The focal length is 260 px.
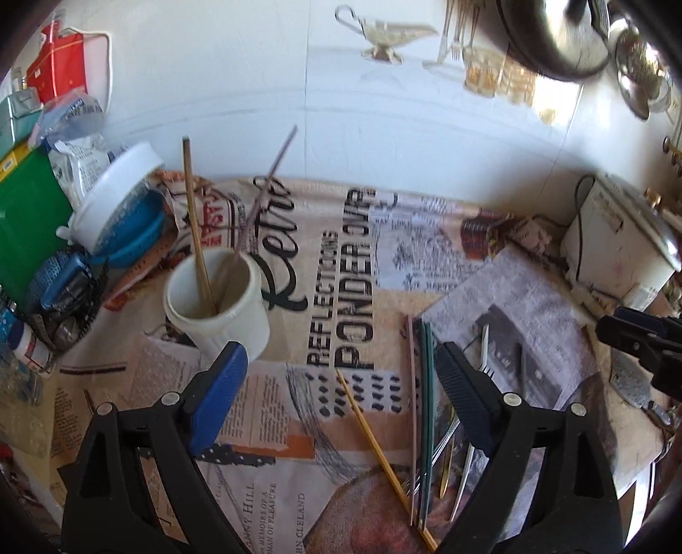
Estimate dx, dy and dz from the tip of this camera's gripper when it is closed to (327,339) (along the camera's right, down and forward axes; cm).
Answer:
(-1.6, 3.6, 14.9)

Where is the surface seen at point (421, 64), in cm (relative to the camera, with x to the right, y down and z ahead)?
(10.6, -27.8, 25.2)

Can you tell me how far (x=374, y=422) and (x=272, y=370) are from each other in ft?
0.380

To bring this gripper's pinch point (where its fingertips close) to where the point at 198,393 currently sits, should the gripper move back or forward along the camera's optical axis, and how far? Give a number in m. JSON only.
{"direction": "back", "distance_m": 0.059}

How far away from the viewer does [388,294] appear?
32.5 cm

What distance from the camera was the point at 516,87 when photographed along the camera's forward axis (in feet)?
0.809

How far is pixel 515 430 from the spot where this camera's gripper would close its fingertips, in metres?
0.093

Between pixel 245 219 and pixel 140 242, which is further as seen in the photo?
pixel 245 219

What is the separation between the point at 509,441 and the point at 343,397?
0.208 m

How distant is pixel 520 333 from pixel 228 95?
52.9 centimetres

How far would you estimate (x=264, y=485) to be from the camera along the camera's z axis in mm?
172

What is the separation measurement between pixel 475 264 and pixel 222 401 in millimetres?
395

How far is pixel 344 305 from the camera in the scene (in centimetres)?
31.1

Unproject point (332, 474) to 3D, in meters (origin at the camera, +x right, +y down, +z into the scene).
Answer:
(-0.009, 0.180, 0.186)

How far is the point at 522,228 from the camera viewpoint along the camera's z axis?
399 mm

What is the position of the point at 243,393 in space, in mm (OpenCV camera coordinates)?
(-99, 119, 231)

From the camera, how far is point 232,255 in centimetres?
22.6

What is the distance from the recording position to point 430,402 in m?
0.231

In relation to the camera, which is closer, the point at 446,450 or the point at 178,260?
the point at 446,450

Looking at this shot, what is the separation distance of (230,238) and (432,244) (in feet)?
1.032

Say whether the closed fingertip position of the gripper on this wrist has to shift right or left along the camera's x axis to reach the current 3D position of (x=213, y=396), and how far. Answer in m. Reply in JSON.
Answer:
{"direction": "left", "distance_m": 0.044}

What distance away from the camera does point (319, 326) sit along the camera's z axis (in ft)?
0.953

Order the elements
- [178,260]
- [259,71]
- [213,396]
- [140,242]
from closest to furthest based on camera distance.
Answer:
[213,396]
[259,71]
[140,242]
[178,260]

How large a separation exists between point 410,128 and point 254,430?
1.376ft

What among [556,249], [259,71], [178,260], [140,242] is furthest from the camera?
[556,249]

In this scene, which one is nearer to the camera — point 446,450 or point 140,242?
point 446,450

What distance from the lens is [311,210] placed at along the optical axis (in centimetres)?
41.9
